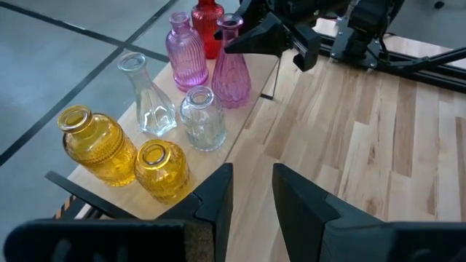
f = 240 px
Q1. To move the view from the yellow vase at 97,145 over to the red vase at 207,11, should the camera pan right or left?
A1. right

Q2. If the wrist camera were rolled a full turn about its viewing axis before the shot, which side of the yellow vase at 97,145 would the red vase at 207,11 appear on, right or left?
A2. right

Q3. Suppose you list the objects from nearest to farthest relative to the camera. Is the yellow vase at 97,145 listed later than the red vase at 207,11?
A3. no

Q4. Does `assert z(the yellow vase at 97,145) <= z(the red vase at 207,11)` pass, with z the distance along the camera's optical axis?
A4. yes

